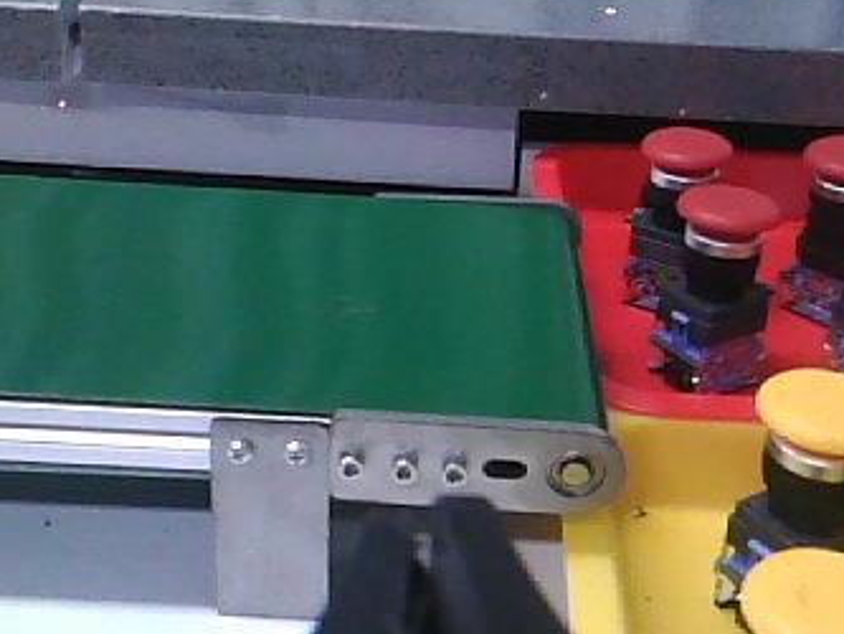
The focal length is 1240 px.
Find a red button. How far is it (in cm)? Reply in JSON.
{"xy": [721, 211], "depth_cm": 45.9}
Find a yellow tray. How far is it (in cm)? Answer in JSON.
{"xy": [647, 625], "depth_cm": 37.3}
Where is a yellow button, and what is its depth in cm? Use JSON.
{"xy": [835, 617], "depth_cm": 27.1}
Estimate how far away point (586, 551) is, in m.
0.357
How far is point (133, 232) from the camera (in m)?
0.442
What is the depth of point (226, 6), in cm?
62.4
